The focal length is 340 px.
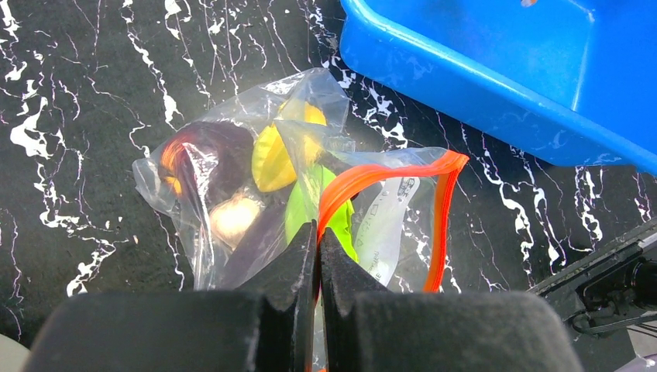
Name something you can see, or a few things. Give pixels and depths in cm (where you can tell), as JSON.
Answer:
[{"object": "bag", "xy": [225, 132], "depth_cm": 33.3}, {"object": "red-orange zipper", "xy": [376, 172]}, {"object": "dark purple eggplant", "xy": [221, 155], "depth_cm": 32.6}, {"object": "blue tub", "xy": [503, 70]}]

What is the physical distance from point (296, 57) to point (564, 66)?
374 mm

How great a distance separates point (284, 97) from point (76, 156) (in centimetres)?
20.7

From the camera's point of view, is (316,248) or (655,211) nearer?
(316,248)

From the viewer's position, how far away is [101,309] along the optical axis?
3.2 centimetres

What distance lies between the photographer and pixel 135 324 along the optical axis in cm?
3.1

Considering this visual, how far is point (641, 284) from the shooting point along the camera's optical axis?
424mm

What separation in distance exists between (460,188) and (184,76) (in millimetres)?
334

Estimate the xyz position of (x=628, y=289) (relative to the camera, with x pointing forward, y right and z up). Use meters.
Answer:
(0.430, 0.398, -0.130)

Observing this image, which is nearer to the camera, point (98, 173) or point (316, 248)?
point (316, 248)

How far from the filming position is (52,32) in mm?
317

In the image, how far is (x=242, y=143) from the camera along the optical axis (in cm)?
33.3

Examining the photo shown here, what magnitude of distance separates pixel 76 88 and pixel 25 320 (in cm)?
21.4

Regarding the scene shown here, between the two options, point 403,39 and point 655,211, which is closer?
point 403,39

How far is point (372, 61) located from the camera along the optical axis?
339 millimetres

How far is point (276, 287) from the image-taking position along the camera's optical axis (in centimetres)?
7.9

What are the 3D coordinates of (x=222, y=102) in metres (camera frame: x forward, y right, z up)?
(0.346, -0.103, 0.090)

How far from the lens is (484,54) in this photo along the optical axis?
16.87 inches
